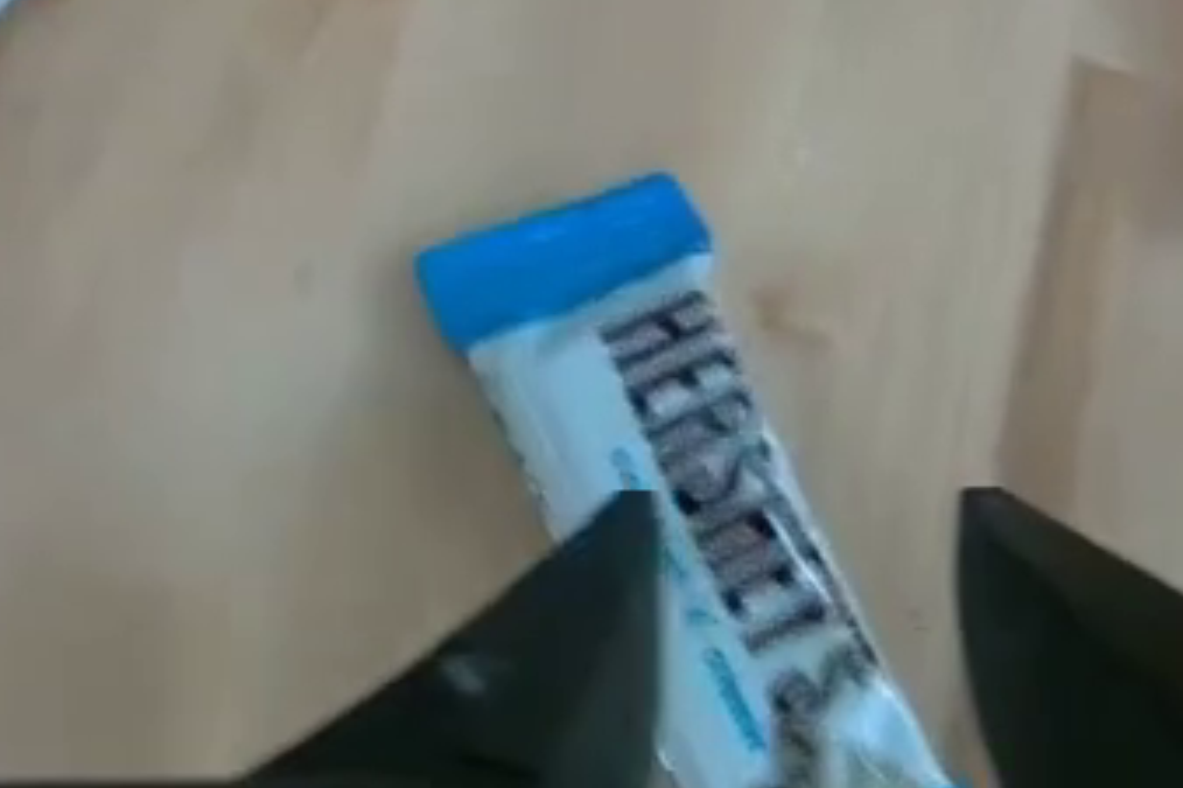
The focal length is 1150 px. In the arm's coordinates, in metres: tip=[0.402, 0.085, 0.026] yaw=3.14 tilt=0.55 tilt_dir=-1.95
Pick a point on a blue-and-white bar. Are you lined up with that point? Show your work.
Blue-and-white bar: at (705, 558)
Spot straight below the gripper: (775, 549)
Gap right in the picture ≈ -0.008 m
Gap up in the picture ≈ -0.001 m
Picture right, in the arm's axes = (cos(yaw), sin(yaw)) = (cos(3.14), sin(3.14)) = (-1.000, 0.002)
Picture up, in the arm's axes = (-sin(yaw), cos(yaw)) = (-0.002, -1.000)
Move = gap right × picture right + gap up × picture up = -0.008 × (-1.000, 0.002) + (-0.001) × (-0.002, -1.000) = (0.008, 0.001) m
Goal = tip + move = (0.402, 0.085) + (0.008, 0.001) = (0.410, 0.086) m
Distance to move = √(0.008² + 0.001²) = 0.008 m
Lined up (within 0.02 m)? 0.008 < 0.02, so yes
